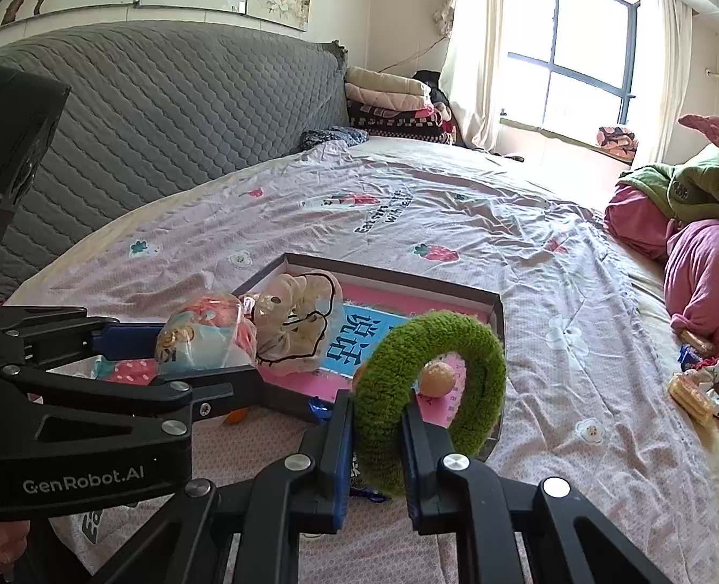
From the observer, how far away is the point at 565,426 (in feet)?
0.834

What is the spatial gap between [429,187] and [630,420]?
0.721 m

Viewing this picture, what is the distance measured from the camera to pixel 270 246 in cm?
52.4

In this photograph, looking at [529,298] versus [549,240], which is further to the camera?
[549,240]

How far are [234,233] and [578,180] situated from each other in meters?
2.921

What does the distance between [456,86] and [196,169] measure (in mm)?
2223

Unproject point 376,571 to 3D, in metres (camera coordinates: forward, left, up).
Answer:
(0.157, -0.008, -0.182)

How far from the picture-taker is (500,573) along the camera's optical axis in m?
0.037

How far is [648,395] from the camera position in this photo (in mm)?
257

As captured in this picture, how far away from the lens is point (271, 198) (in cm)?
71.5

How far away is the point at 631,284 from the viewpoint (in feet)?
1.684

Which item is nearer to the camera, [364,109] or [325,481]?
[325,481]

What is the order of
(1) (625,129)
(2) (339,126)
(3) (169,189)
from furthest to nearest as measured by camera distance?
(1) (625,129) → (2) (339,126) → (3) (169,189)

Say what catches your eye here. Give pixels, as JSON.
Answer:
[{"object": "green fuzzy ring", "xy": [430, 396]}]

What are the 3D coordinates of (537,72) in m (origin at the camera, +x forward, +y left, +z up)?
(2.449, -1.765, 2.306)

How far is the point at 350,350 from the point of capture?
33.6 centimetres

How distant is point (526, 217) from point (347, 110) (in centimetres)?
152.8

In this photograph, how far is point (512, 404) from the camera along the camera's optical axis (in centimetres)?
27.8
